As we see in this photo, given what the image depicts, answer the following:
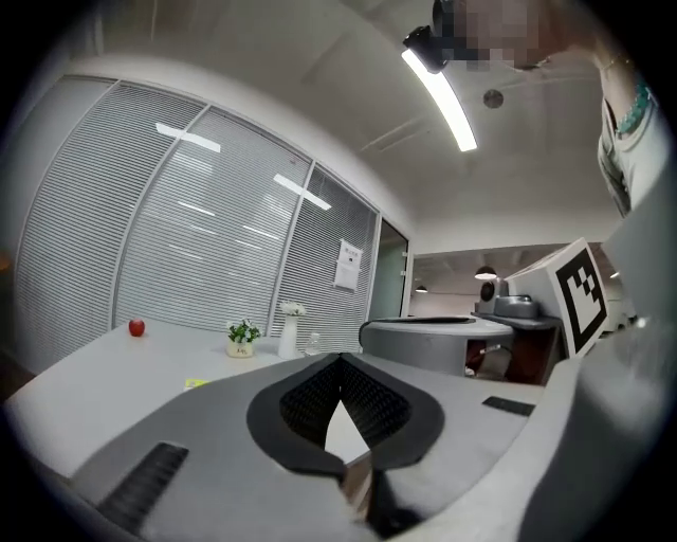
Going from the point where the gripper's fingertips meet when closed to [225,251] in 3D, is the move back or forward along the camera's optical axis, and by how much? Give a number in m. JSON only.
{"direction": "forward", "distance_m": 0.858}

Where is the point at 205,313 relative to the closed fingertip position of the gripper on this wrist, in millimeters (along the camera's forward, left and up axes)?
(750, 893, -221)

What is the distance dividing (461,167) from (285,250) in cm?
321.4

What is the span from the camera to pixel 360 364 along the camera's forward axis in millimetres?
89

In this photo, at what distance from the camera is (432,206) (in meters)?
2.673

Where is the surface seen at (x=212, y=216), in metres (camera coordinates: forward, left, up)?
(0.899, 0.878, 0.389)

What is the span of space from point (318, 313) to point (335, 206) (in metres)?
1.116

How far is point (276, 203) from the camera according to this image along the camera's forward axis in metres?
1.217

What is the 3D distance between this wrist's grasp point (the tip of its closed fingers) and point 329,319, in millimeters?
1474

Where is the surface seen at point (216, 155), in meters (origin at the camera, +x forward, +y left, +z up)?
(0.870, 0.937, 0.899)

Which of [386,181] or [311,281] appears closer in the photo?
[311,281]

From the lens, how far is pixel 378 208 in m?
2.085

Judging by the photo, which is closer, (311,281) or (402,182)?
(311,281)

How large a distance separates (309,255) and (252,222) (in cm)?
55.1

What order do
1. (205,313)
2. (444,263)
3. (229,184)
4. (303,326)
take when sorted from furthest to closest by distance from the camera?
1. (444,263)
2. (303,326)
3. (229,184)
4. (205,313)

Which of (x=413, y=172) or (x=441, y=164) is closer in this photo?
(x=441, y=164)

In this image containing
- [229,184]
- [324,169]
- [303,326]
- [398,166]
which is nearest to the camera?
[229,184]

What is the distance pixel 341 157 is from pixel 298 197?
2.935 ft

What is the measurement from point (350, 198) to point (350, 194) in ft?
0.188

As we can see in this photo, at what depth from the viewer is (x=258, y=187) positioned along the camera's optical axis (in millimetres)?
1114

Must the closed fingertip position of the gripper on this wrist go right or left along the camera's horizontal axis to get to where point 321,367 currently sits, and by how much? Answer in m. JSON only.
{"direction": "left", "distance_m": 0.019}

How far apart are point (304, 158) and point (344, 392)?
181.9 cm

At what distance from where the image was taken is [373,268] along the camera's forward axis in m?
1.974

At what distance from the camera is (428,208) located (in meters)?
2.715

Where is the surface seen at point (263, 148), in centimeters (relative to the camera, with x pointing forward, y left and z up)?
(112.2, 66.4, 109.5)

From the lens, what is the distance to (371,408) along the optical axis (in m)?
0.069

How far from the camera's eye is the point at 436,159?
7.070ft
